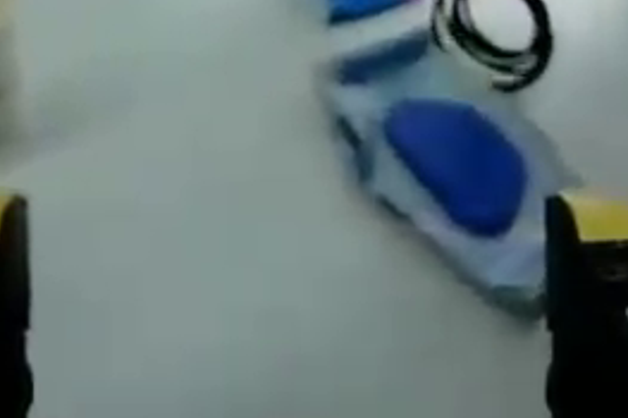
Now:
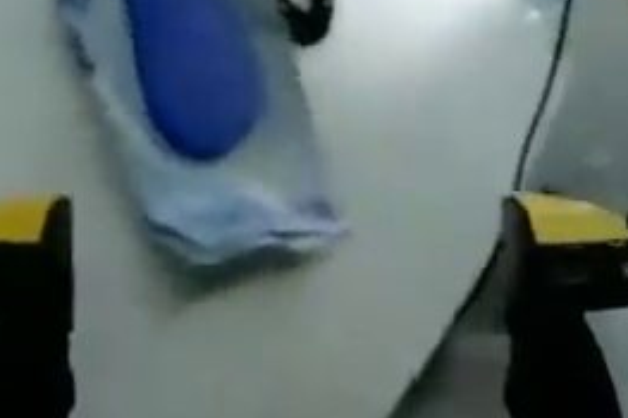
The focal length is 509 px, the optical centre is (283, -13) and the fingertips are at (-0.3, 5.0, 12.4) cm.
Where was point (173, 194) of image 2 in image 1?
[498, 263]
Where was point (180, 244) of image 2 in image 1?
[513, 292]
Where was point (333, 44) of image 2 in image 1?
[554, 65]
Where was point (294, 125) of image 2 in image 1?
[547, 161]
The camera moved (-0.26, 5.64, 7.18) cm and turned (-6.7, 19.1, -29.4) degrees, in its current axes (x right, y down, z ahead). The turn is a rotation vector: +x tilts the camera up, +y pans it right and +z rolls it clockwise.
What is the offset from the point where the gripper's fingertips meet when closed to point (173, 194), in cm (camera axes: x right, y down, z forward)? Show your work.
Match in image 1: (498, 263)
Lens distortion: too large to triangulate
Depth by eye ≈ 17.3 cm
Right of the camera ≈ -4.1 cm
Down from the camera ≈ 7.6 cm
From the fingertips = (right, down, depth) - fingertips = (-4.1, 7.6, 17.3) - (-0.3, 5.0, 12.4) = (-3.8, 2.6, 4.9) cm
Is that point where the fingertips would close? no
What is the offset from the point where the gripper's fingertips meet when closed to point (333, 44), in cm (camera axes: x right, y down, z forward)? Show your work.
Match in image 1: (554, 65)
Lens distortion: too large to triangulate
Depth by eye ≈ 35.9 cm
Right of the camera = (x - centre x) × depth / focal length = (333 - 283) × 35.9 / 509 = 3.5 cm
Down from the camera = (y - centre y) × depth / focal length = (44 - (-13)) × 35.9 / 509 = 4.0 cm
From the fingertips = (right, down, depth) - fingertips = (3.5, 4.0, 35.9) - (-0.3, 5.0, 12.4) = (3.8, -1.0, 23.5) cm
Is that point where the fingertips would close? no
